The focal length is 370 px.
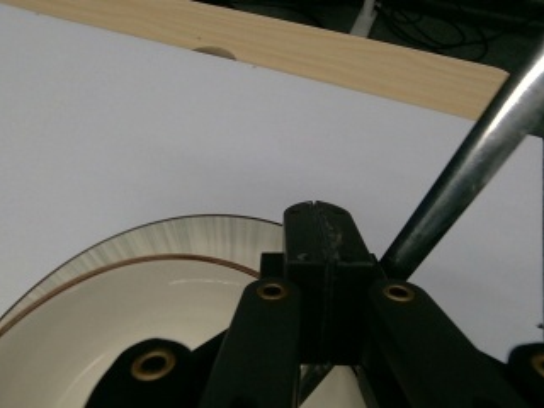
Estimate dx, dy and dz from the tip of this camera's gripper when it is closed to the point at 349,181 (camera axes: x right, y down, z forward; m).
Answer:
(0.035, -0.020, 0.104)

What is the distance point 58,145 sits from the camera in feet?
0.770

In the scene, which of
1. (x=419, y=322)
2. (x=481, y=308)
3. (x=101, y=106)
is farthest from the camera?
(x=101, y=106)

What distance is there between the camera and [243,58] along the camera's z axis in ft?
1.021

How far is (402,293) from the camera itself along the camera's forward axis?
72mm

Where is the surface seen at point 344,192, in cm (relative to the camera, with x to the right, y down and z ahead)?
(4.1, -0.6, 21.2)

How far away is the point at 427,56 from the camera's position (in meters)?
0.309

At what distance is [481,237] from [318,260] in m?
0.155

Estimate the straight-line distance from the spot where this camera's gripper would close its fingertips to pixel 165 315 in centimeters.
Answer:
5.3

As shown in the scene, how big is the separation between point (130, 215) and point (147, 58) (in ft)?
0.455

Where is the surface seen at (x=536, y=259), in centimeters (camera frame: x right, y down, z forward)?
(13.6, 2.8, 18.6)

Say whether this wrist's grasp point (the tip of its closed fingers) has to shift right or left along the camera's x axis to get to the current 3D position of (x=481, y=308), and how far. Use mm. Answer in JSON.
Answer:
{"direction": "right", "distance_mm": 90}

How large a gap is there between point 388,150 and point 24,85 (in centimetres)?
25.7

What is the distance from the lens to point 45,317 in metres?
0.104

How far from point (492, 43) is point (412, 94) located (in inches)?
55.00

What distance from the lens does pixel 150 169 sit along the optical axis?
0.223 meters

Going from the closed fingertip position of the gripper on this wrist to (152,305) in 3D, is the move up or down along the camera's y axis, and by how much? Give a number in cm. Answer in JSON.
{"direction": "down", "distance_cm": 2.5}

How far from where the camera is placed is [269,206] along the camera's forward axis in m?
0.207

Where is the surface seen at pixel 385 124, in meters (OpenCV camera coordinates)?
(0.074, -0.052, 0.240)

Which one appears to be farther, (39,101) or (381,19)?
(381,19)

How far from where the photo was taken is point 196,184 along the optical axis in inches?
8.52

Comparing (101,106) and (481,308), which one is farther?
(101,106)

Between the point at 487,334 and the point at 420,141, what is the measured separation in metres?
0.118

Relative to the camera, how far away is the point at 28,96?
0.260m

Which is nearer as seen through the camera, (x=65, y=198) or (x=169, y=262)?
(x=169, y=262)

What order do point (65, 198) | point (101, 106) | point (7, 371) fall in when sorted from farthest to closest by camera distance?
point (101, 106) → point (65, 198) → point (7, 371)

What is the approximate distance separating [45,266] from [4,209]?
0.160 feet
